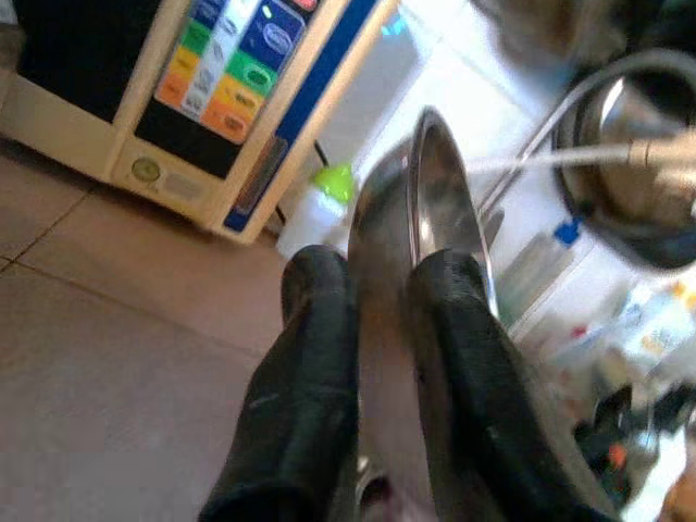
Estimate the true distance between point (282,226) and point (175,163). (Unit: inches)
6.3 in
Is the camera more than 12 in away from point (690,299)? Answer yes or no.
yes
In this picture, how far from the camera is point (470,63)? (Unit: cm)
50.4 cm
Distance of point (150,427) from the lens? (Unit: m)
0.217 m
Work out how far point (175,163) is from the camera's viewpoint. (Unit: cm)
33.2 cm
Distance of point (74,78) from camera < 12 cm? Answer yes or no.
no
